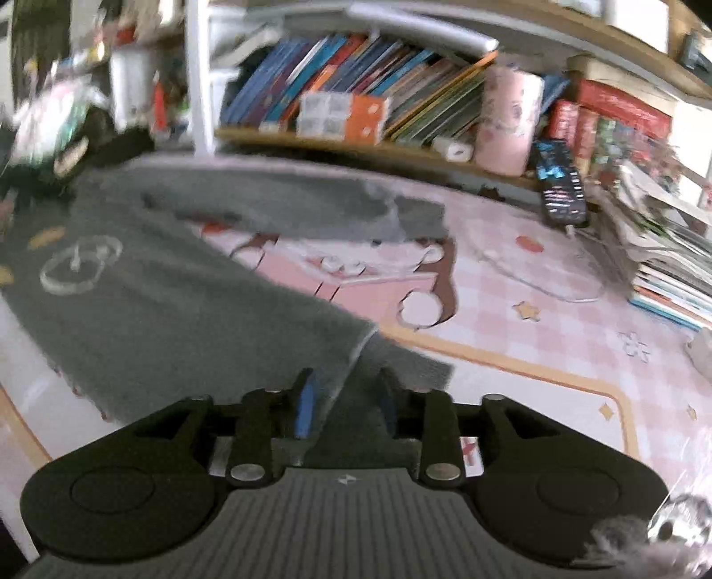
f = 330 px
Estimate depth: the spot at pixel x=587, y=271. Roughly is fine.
311 millimeters.
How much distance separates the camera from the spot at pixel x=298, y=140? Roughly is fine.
530 millimeters.
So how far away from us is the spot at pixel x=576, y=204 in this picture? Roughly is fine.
377 millimeters.
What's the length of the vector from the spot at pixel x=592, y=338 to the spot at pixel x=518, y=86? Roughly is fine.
346 millimeters.
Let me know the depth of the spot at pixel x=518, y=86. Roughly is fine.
344 millimeters.
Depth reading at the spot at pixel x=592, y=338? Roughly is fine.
227 millimeters.
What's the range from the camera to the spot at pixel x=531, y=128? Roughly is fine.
384 millimeters.
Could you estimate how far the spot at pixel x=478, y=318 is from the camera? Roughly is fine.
243 millimeters.
